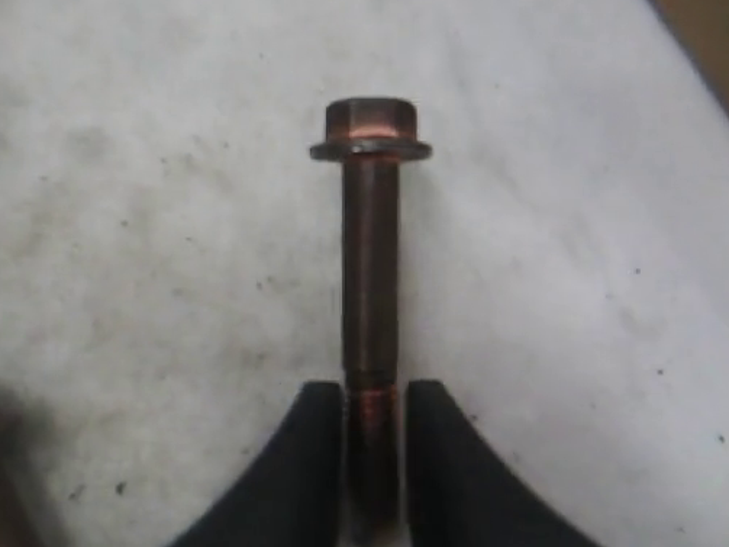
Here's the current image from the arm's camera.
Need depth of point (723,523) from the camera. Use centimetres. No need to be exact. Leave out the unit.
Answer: 15
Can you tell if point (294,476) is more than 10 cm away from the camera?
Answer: No
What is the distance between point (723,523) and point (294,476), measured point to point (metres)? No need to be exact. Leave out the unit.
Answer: 0.10
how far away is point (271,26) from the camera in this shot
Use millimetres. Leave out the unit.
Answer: 136
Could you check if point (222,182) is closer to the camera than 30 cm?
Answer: Yes
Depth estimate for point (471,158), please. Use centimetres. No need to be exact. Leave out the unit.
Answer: 14
